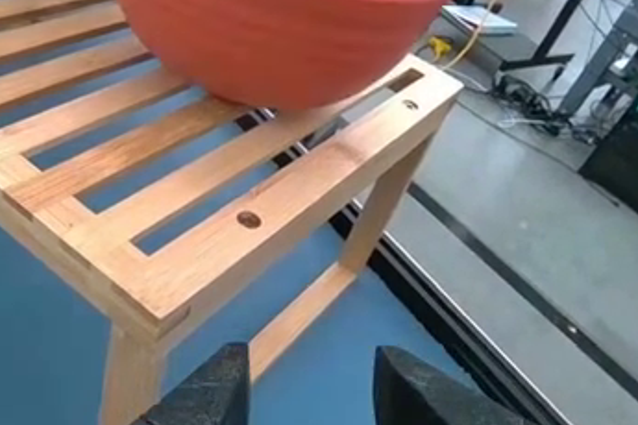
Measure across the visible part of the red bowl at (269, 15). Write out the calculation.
True size ≈ 11.5 cm
Edge pixels: (119, 0), (402, 56)
Size in the image = sqrt((402 - 119)^2 + (56 - 0)^2) = 288 px
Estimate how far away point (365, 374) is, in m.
0.405
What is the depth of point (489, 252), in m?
2.060
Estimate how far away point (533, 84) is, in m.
3.100
